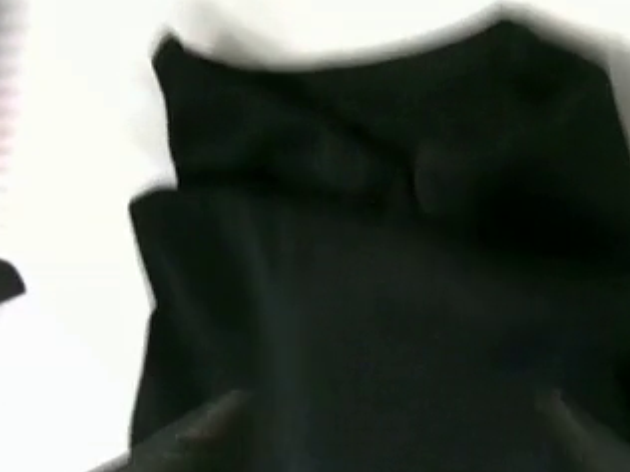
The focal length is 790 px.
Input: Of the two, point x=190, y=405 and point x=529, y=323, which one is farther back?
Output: Point x=190, y=405.
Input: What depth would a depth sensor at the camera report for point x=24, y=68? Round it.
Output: 0.44 m.
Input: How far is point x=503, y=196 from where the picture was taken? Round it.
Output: 0.21 m.
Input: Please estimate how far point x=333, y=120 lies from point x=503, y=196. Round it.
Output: 0.08 m.
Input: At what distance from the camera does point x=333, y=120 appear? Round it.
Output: 0.27 m.
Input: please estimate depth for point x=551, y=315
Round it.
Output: 0.20 m.
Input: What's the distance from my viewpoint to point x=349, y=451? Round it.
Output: 0.26 m.
